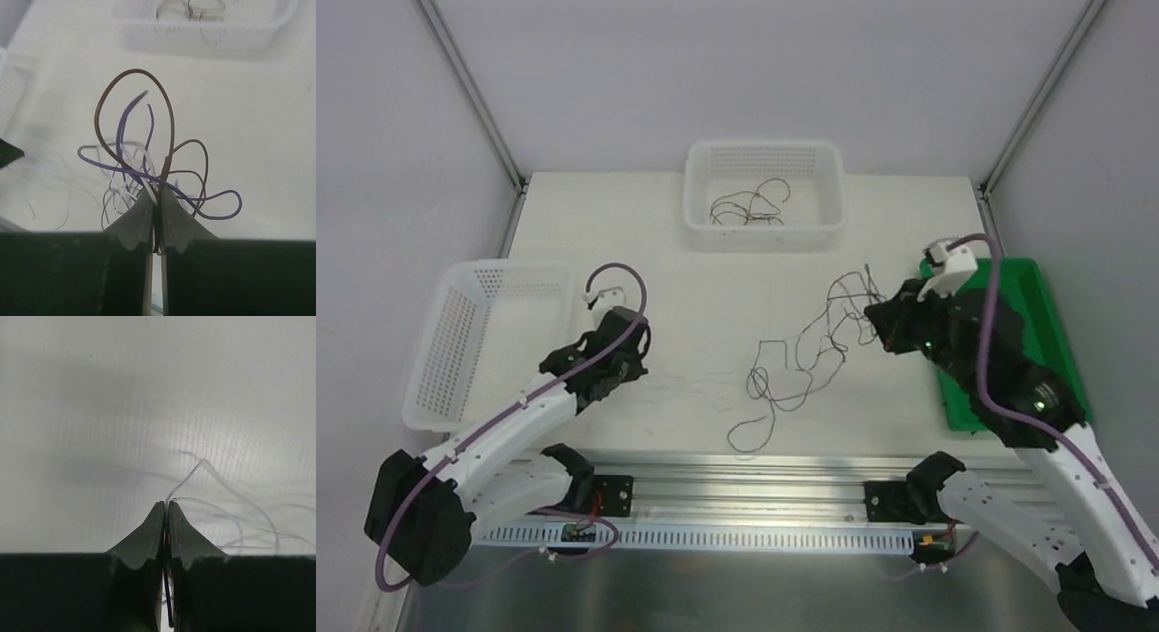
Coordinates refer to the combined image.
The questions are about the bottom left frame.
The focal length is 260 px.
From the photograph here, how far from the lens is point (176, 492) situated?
0.22m

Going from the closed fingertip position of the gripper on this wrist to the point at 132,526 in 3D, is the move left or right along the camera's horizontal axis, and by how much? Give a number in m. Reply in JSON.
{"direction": "left", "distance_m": 0.022}

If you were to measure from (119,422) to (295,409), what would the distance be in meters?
0.15

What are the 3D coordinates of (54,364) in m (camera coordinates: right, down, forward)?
(-0.081, -0.084, 0.201)

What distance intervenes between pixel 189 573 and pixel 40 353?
0.706ft

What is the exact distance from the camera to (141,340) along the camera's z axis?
20.0 cm

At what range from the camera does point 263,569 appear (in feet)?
0.10

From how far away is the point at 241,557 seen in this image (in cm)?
3.2

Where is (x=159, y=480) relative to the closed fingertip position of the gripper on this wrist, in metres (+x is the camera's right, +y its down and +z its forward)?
(0.001, -0.016, 0.069)

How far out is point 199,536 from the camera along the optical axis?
9.3 centimetres

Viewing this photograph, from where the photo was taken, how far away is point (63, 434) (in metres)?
0.21

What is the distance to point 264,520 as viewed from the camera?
22.7 cm

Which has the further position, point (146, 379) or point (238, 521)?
point (238, 521)

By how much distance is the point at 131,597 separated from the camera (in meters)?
0.04

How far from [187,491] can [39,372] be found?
0.15 meters

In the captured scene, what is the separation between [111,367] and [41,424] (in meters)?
0.07

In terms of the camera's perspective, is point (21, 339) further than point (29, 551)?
No

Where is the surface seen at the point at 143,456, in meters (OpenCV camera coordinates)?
(-0.013, -0.014, 0.214)

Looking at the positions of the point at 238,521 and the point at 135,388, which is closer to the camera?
the point at 135,388

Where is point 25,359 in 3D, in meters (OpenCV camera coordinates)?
(-0.101, -0.087, 0.199)

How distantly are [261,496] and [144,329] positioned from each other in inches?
6.55

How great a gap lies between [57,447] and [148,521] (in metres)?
0.13

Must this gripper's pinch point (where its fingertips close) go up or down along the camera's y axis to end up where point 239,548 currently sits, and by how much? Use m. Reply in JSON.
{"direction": "down", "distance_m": 0.047}

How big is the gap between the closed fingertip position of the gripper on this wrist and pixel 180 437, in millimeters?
84

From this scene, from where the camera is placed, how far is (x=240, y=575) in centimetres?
3.1
